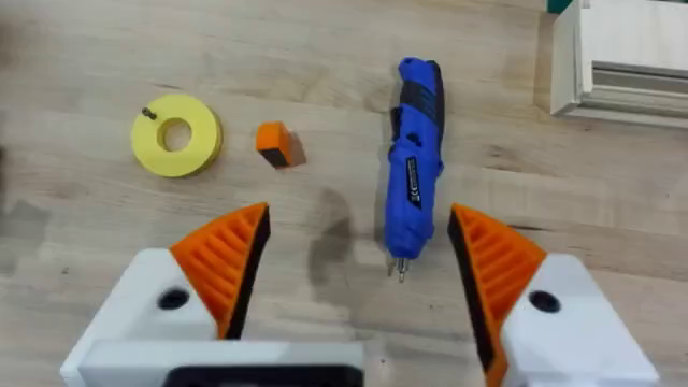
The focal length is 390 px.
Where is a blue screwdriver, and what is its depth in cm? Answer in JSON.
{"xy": [416, 166], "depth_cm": 38.1}
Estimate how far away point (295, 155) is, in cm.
42.6
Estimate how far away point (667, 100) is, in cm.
39.4
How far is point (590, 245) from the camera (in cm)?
41.5
